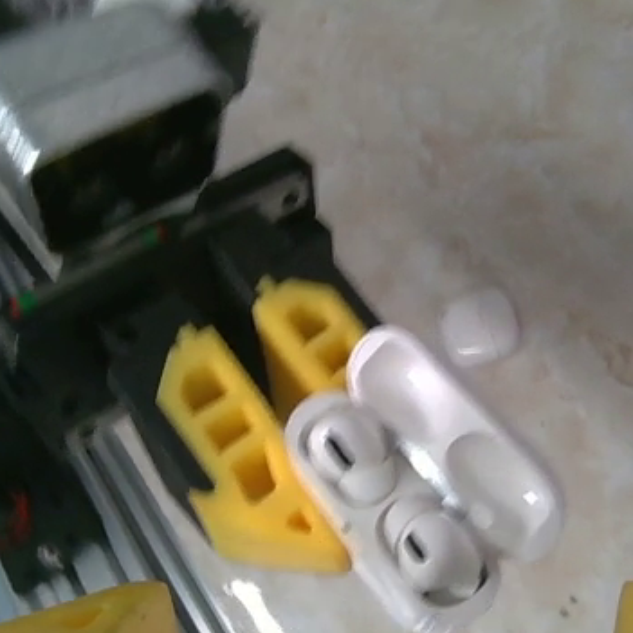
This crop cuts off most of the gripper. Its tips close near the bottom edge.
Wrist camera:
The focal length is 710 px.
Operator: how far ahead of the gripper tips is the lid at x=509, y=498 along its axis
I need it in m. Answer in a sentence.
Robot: Along where the gripper points, the separation between its tips and the lid at x=509, y=498 is 0.047 m.
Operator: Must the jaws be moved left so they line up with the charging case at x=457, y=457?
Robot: no
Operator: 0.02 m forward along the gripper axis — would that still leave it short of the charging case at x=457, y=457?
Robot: yes
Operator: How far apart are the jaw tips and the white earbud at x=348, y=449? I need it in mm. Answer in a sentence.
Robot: The white earbud at x=348, y=449 is located 59 mm from the end effector's fingertips.
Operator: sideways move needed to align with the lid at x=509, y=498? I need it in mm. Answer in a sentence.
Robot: The horizontal offset in the image from the tool tip to the lid at x=509, y=498 is 23 mm to the right.
